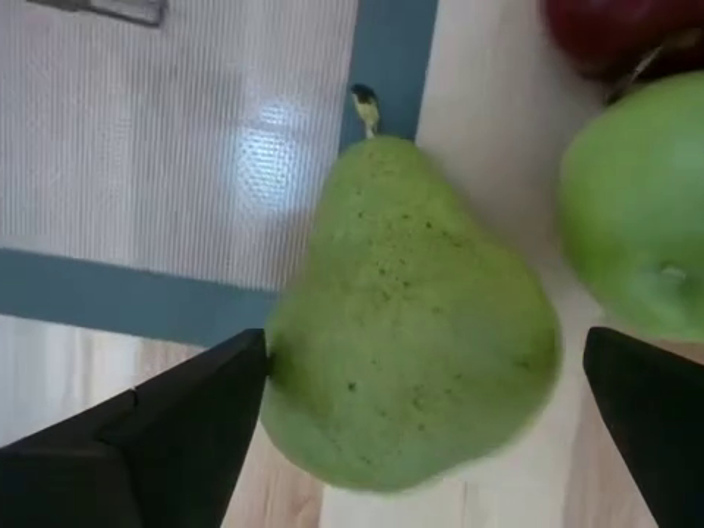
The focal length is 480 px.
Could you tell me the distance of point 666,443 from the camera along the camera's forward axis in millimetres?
77

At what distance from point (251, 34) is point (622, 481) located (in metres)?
0.204

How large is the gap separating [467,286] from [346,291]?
25 millimetres

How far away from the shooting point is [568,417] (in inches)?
6.57

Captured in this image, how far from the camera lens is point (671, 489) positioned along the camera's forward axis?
7.7 centimetres

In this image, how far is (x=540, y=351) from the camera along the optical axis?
0.094 meters

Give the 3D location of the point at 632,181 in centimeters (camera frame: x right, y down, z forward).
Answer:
(6.4, -1.9, 10.4)

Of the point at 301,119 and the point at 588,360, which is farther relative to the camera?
the point at 301,119

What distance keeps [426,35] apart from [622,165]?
0.074m

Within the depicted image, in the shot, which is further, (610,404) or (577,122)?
(577,122)

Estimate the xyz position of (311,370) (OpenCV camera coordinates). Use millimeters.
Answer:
(-8, 22, 98)

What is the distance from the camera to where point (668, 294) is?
0.108 meters

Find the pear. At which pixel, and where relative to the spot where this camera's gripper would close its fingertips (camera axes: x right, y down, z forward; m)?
(408,330), offset (-0.006, -0.007, -0.017)

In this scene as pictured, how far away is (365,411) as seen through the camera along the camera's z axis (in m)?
0.091

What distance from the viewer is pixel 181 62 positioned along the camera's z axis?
154mm

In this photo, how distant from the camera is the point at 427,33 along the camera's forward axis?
146 mm

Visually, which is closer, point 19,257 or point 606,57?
point 606,57
